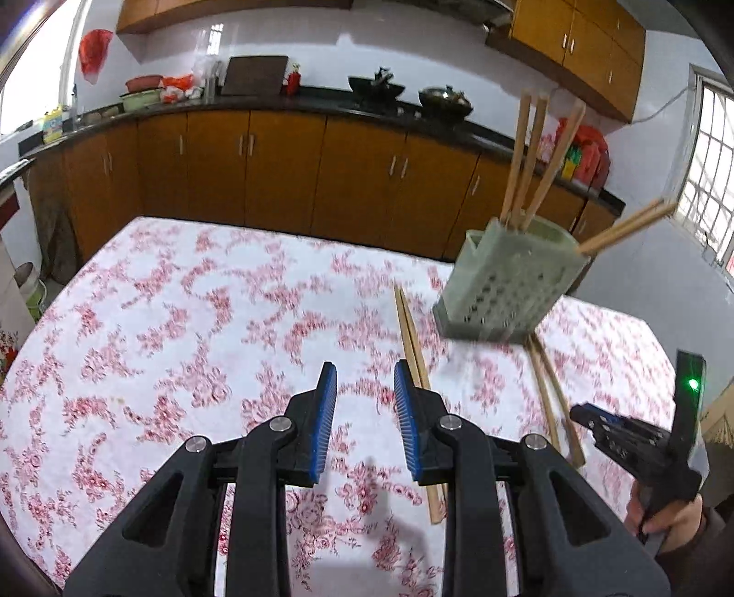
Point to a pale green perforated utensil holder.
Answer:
(505, 285)

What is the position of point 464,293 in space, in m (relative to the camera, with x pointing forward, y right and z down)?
(0.261, 0.094, -0.005)

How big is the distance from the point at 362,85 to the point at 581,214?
4.777ft

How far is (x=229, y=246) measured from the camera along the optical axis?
33.2 cm

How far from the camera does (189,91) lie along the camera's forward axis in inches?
47.47

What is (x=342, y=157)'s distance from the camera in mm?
1207

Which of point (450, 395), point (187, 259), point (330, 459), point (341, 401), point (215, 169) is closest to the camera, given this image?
point (330, 459)

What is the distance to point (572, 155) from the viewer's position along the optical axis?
1405 millimetres

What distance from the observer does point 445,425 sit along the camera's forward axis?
7.1 cm

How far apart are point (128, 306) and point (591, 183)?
224.9 centimetres

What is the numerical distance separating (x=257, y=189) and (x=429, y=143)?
87.8 cm

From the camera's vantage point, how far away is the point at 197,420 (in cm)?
17.1

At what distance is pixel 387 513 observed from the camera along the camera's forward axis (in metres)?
0.15

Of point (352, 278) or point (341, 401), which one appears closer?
point (341, 401)

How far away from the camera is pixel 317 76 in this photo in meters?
1.33

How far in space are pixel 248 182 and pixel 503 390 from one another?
4.685ft

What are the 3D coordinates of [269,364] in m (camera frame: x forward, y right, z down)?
(0.226, -0.083, 0.056)

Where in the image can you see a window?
(707, 170)

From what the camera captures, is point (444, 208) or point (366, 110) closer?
point (366, 110)
